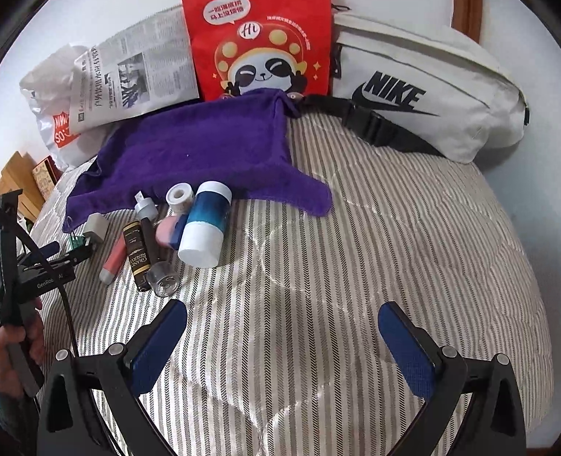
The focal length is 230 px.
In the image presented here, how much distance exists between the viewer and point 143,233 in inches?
7.61

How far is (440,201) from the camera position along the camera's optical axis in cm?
21.6

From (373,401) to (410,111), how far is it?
346mm

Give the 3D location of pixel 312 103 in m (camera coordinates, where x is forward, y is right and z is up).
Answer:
(0.329, 0.053, 0.207)

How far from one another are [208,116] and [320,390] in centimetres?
40.2

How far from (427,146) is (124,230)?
1.337 feet

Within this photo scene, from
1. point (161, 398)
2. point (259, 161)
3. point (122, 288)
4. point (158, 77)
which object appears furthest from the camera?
point (158, 77)

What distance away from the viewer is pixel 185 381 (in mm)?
129

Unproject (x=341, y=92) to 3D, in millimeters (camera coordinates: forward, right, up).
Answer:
(320, 103, 231)

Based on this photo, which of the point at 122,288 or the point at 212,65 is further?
the point at 212,65

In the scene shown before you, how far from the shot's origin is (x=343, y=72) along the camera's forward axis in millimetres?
292

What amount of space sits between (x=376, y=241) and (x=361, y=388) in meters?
0.126

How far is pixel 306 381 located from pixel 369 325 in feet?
0.207

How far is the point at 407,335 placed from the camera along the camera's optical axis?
7.2 centimetres

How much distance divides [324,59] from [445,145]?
232 mm

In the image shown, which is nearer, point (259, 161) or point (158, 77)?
point (259, 161)

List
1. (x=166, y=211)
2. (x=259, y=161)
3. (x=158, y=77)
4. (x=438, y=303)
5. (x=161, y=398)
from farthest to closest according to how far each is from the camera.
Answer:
(x=158, y=77) → (x=259, y=161) → (x=166, y=211) → (x=438, y=303) → (x=161, y=398)

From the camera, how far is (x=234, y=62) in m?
0.290

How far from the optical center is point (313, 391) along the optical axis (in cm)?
12.3

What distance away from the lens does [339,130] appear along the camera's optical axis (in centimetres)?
30.9

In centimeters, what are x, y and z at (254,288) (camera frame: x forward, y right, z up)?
(17.4, -2.1, -4.9)

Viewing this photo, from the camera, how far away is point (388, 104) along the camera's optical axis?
272mm

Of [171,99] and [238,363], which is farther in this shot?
[171,99]
